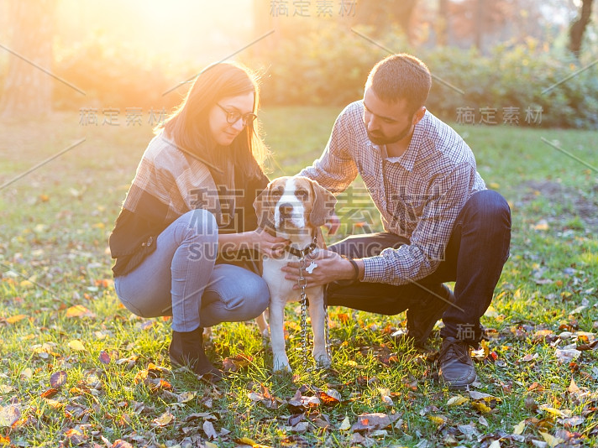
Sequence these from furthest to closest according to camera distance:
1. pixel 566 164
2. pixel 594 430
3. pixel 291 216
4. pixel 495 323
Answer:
pixel 566 164 → pixel 495 323 → pixel 291 216 → pixel 594 430

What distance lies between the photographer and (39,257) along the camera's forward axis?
6445 millimetres

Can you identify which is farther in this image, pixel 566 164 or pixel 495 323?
pixel 566 164

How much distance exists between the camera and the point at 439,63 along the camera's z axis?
51.3ft

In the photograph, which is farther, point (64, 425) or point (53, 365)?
point (53, 365)

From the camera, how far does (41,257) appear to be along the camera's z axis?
6.47 metres

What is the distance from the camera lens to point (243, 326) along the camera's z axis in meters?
4.43

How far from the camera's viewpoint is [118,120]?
1391 cm

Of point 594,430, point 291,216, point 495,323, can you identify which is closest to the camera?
point 594,430

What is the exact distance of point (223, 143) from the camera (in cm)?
386

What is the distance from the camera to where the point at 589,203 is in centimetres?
813

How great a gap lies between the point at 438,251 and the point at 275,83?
13039 mm

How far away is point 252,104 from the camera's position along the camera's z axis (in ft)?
12.5

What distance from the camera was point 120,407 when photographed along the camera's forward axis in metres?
3.40

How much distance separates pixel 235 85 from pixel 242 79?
0.06 m

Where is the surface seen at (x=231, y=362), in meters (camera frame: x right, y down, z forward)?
(-0.46, 0.94, 3.92)

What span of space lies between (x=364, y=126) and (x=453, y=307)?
1.38m

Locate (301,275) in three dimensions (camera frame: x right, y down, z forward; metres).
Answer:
(0.01, 0.33, 3.62)

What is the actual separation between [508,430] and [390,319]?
1673mm

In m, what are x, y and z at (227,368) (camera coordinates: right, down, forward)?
(-0.48, 0.97, 3.86)

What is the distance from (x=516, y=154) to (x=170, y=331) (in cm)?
934

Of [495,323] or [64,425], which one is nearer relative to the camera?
[64,425]

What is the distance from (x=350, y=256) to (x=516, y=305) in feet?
4.90
